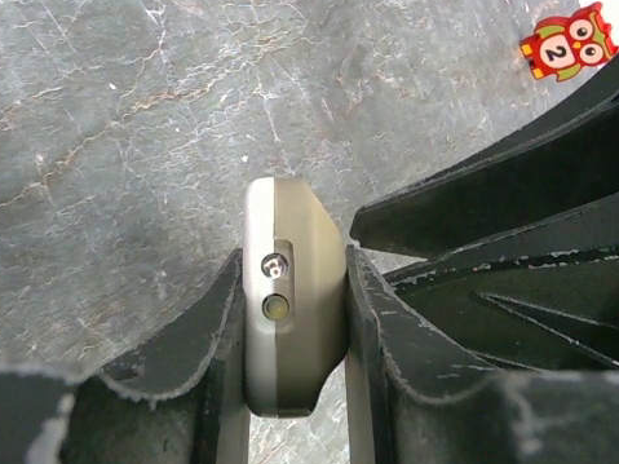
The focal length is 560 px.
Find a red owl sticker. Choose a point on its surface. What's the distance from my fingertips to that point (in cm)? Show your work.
Where the fingertips would meet: at (301, 266), depth: about 14.9 cm
Red owl sticker: at (569, 44), depth: about 47.3 cm
Forward = object depth - fingertip depth = 47.3 - 14.9 = 32.4 cm
Right of the fingertips: about 22.4 cm
Down from the fingertips: about -14.6 cm
Straight-line distance = sqrt(forward^2 + right^2 + down^2) = sqrt(32.4^2 + 22.4^2 + (-14.6)^2) = 42.0 cm
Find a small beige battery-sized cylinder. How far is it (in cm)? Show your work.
Position in the image: (295, 253)
Edges: (293, 178), (296, 415)
Size in pixels = sqrt((296 - 293)^2 + (415 - 178)^2) = 237 px
Real size: about 4.6 cm
Depth = focal length * real size / size in pixels = 560 * 4.6 / 237 = 10.9 cm
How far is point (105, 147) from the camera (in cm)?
19.5
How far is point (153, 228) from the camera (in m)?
0.20
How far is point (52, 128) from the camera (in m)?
0.18
